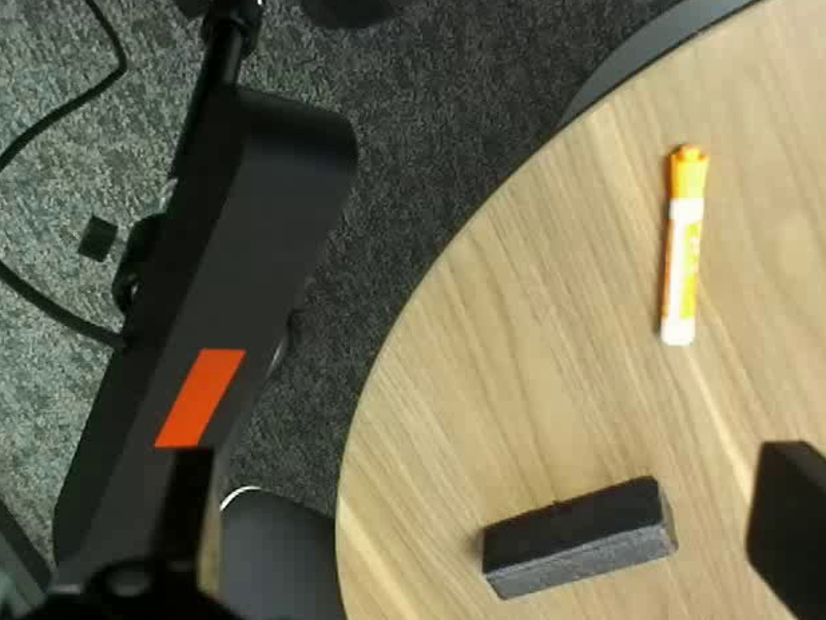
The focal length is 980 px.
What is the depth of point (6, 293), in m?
1.610
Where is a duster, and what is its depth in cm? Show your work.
Position in the image: (580, 537)
Endpoints: (481, 566), (670, 512)
Size in the image = √((670 - 481)² + (566 - 512)²) = 197 px
True size ≈ 13.5 cm
Depth = focal length × true size / size in the image = 980 × 13.5 / 197 = 67.2 cm
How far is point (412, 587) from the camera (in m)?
0.771
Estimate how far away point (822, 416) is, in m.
0.622
